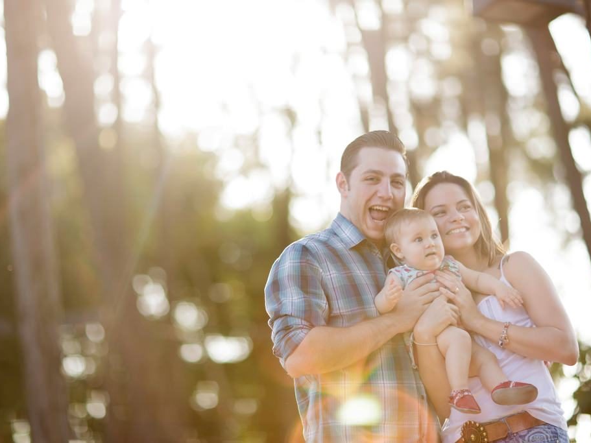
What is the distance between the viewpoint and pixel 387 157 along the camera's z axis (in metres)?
3.95

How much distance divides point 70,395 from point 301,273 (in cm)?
1919

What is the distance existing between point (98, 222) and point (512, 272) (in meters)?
10.7

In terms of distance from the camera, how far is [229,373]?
24.1m

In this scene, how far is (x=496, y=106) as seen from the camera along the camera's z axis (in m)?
21.0

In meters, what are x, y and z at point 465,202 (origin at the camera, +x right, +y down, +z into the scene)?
(0.84, -0.09, 4.02)

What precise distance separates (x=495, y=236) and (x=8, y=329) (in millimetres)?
19258

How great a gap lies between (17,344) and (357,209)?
1973 cm

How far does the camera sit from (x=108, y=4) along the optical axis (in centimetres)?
1533

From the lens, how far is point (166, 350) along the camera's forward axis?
55.7 ft

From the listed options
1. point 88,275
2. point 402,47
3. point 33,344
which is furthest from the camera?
point 88,275

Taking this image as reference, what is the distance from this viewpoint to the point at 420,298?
146 inches

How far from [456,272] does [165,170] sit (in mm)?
16730

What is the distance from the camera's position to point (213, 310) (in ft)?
88.1

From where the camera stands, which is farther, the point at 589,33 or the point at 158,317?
the point at 158,317

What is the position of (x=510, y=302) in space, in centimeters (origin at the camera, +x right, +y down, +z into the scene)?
(96, 36, 363)

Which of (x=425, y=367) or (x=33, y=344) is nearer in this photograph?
(x=425, y=367)

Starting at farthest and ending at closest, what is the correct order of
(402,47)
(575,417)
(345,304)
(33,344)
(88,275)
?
1. (88,275)
2. (402,47)
3. (33,344)
4. (575,417)
5. (345,304)

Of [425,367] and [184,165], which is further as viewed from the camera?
[184,165]

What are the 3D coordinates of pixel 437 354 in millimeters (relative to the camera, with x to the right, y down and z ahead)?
(649, 607, 3703)

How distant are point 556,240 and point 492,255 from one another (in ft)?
67.4

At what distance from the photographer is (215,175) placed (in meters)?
26.9

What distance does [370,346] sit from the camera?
11.5 feet
